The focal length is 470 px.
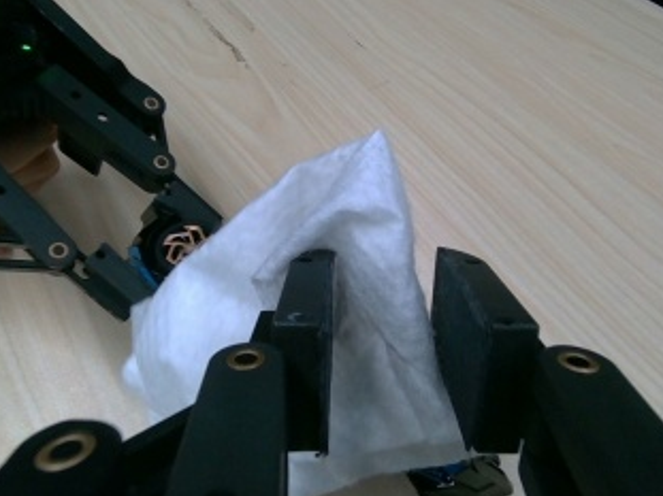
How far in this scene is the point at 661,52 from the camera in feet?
1.130

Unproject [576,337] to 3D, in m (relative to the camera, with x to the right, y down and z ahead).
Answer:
(0.112, 0.041, 0.209)

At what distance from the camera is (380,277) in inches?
3.74

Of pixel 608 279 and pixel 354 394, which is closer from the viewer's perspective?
pixel 354 394

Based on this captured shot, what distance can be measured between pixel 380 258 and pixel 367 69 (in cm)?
25.3

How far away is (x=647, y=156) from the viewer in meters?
0.279

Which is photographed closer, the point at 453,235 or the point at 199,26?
the point at 453,235

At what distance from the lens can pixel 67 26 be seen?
15.6 centimetres

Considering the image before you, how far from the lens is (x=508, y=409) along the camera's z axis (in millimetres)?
74

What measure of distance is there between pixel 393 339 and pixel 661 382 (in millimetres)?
173

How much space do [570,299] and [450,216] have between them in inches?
2.79

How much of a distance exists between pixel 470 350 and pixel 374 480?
4.68 inches

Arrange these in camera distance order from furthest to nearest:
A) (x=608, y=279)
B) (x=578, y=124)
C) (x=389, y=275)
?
(x=578, y=124) → (x=608, y=279) → (x=389, y=275)

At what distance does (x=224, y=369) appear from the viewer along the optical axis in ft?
0.212

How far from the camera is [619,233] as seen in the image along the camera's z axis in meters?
0.245

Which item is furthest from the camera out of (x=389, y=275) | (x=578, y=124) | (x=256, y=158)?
(x=578, y=124)

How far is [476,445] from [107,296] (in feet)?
0.409

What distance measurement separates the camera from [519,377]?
2.84 inches

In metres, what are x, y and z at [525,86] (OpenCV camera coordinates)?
(0.132, -0.110, 0.313)

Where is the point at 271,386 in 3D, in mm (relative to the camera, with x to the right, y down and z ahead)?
(-8, 18, 61)

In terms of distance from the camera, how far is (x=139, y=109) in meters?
0.165

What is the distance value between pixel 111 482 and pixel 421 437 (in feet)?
0.210

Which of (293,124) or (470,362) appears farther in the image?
(293,124)
